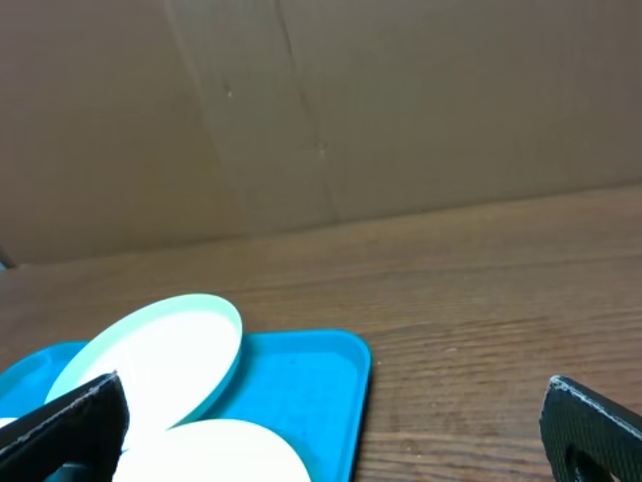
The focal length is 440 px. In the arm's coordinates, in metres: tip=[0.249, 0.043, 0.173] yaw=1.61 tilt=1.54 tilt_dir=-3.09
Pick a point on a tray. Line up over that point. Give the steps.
Tray: pixel (298, 386)
Going straight down, the gripper lands: below the picture
Offset right in the picture ≈ -0.075 m
Offset up in the picture ≈ 0.203 m
Picture right, in the arm's axes = (cos(yaw), sin(yaw)) = (cos(1.61), sin(1.61)) = (-0.039, 0.999)
Picture up, in the arm's axes = (-sin(yaw), cos(yaw)) = (-0.999, -0.039)
Move = offset right × picture right + offset up × picture up = -0.075 × (-0.039, 0.999) + 0.203 × (-0.999, -0.039) = (-0.200, -0.083) m
Target = tip + move = (0.249, 0.043) + (-0.200, -0.083) = (0.049, -0.040) m
Length of the move = √((-0.200)² + (-0.083)²) = 0.217 m
Already lined up (within 0.02 m)? 0.217 ≥ 0.02, so no
